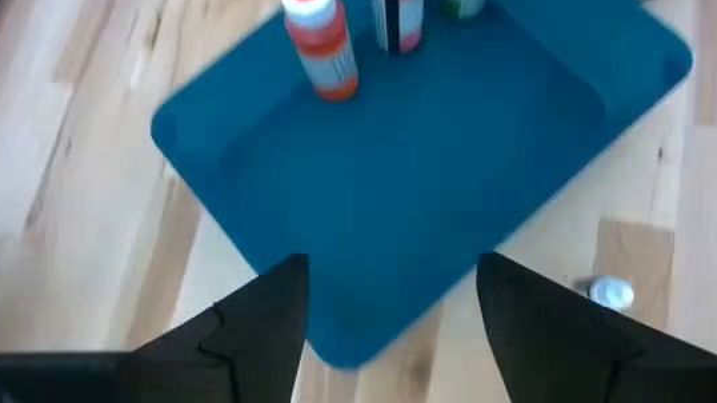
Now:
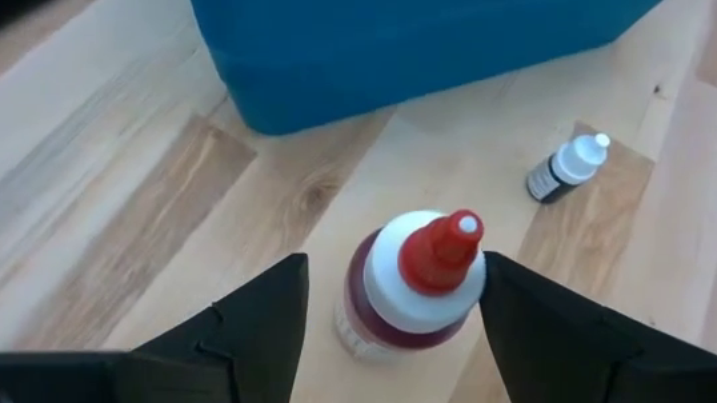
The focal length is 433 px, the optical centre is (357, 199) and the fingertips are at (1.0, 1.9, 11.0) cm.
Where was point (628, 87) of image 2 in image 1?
[635, 164]
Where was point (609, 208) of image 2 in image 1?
[646, 293]
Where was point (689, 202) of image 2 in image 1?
[714, 259]
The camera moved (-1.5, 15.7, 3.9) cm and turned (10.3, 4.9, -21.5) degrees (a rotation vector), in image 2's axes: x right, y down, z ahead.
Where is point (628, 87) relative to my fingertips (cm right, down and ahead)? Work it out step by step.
Match in image 1: (635, 164)
Lens distortion: small
Corrected for the turn = (635, 164) rotated by (-10.3, -4.9, 21.5) degrees = (571, 335)
Shift in y = 335 - 87 = 248 px
Pixels from centre = 335 - 199 = 136 px
Depth = (focal length × move down - pixels from centre × move ahead) / shift = (433 × 15.7 - 136 × 3.9) / 248 = (6798.1 - 530.4) / 248 = 6267.7 / 248 = 25.3 cm
Right of the camera ≈ 16.0 cm
Down from the camera ≈ -6.6 cm
Offset = (right, down, depth) - fingertips = (16.0, -6.6, 25.3) - (1.0, 1.9, 11.0) = (15.0, -8.5, 14.3) cm
Would closing now pinch that exact spot? no
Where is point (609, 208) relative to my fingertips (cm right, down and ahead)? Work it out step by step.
Match in image 1: (646, 293)
Lens distortion: small
Corrected for the turn = (646, 293) rotated by (-10.3, -4.9, 21.5) degrees = (546, 469)
Shift in y = 469 - 208 = 261 px
Pixels from centre = 469 - 199 = 270 px
Depth = (focal length × move down - pixels from centre × move ahead) / shift = (433 × 15.7 - 270 × 3.9) / 261 = (6798.1 - 1053) / 261 = 5745.1 / 261 = 22.0 cm
Right of the camera = (x - centre x) × depth / focal length = (609 - 357) × 22.0 / 433 = 12.8 cm
Down from the camera = (y - centre y) × depth / focal length = (208 - 199) × 22.0 / 433 = 0.5 cm
Offset = (right, down, depth) - fingertips = (12.8, 0.5, 22.0) - (1.0, 1.9, 11.0) = (11.8, -1.4, 11.0) cm
Would closing now pinch that exact spot? no
